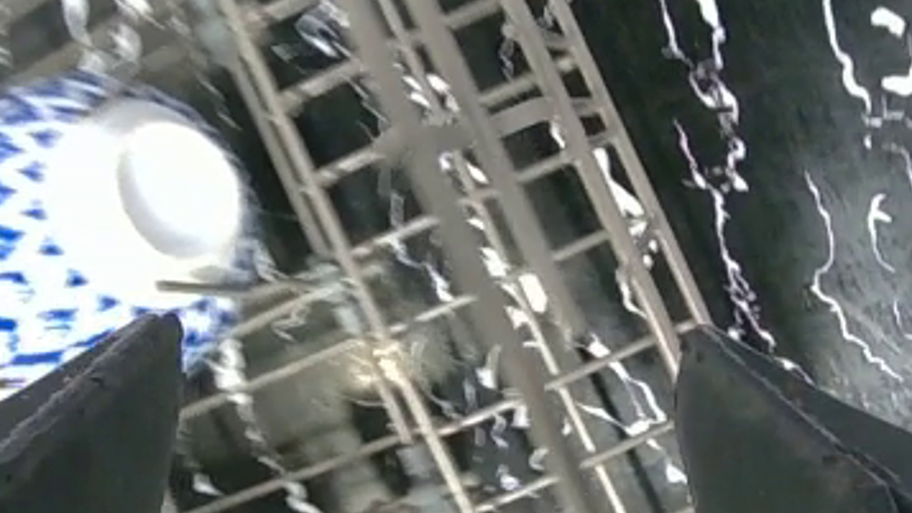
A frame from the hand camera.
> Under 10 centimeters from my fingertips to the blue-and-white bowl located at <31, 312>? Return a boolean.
False
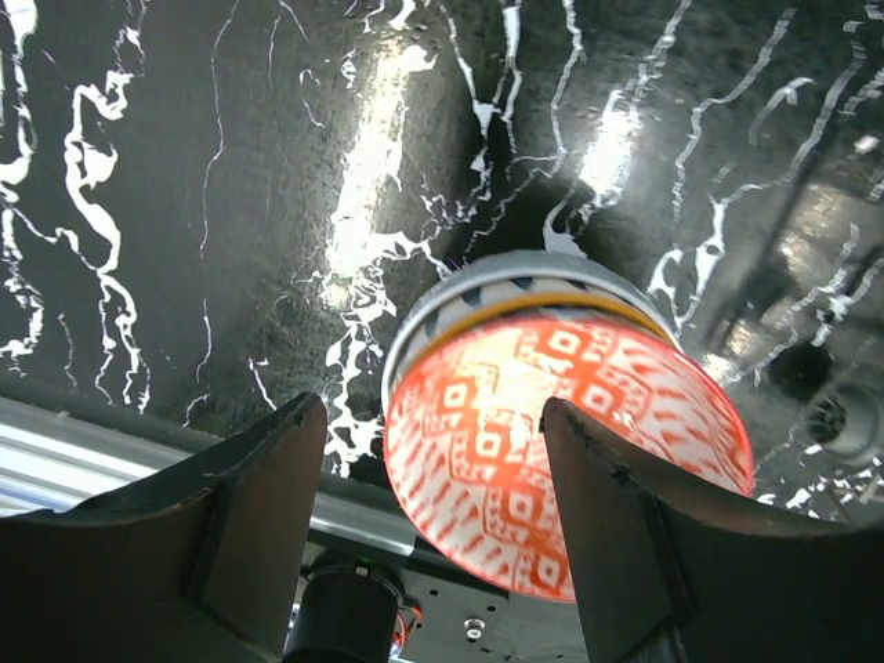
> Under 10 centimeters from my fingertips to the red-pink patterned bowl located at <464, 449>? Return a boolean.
True
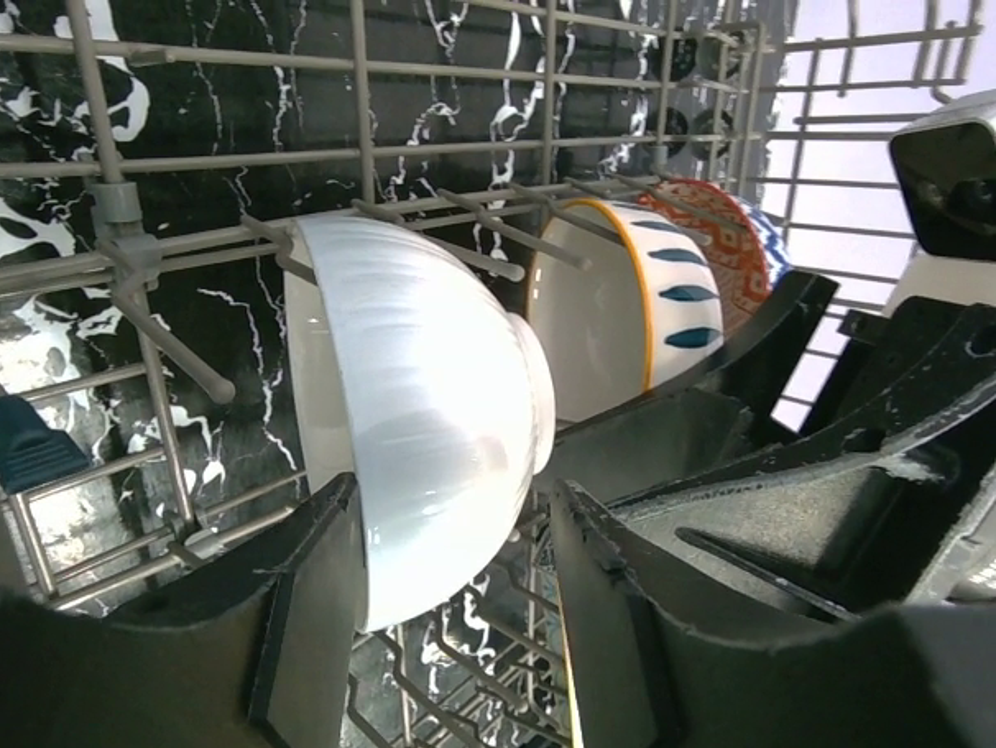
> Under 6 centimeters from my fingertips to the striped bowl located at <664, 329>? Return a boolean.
False
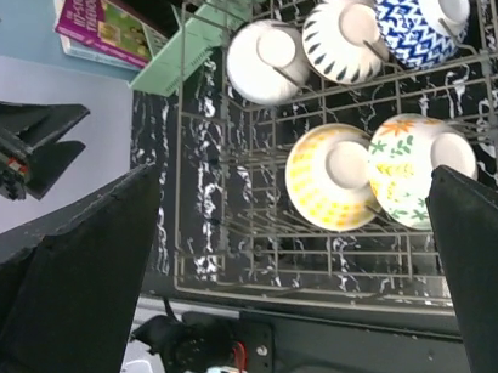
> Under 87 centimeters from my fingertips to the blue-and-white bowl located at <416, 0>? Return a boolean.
True
